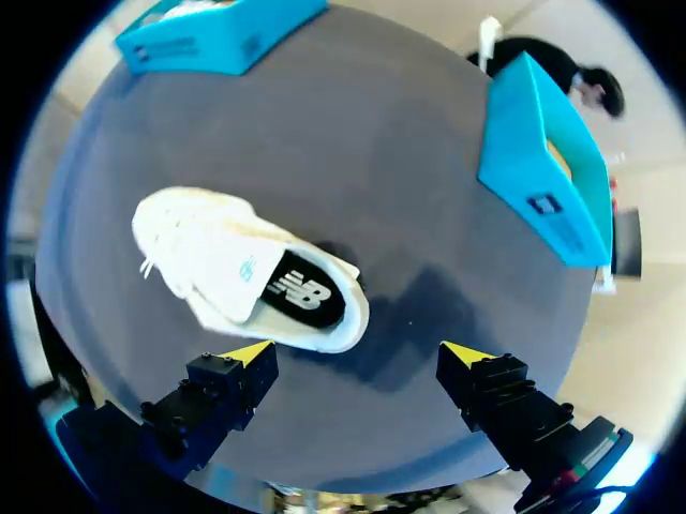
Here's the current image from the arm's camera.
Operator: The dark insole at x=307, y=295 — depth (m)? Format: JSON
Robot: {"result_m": 0.219}
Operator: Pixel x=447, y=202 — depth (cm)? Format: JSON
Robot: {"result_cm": 29.5}
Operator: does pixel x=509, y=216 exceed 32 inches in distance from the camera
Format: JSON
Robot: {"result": false}
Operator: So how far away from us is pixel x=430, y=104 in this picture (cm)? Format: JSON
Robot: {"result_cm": 28.8}
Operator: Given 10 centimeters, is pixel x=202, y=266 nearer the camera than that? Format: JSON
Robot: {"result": false}
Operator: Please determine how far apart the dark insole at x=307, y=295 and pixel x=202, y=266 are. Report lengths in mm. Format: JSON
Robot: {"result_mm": 106}
